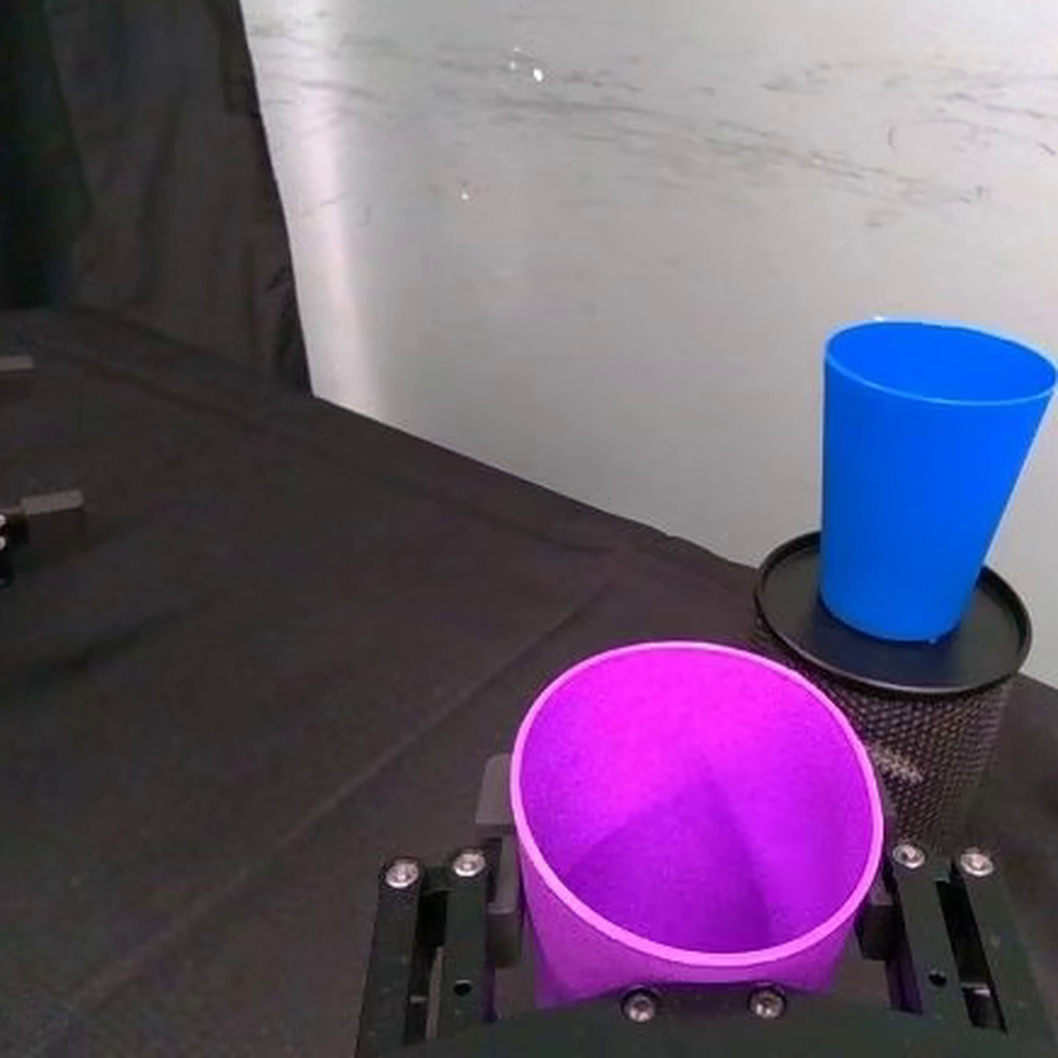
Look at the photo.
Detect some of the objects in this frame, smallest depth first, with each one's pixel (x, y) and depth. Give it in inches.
- blue cup: [930, 430], 9.6 in
- black mesh container: [928, 717], 10.5 in

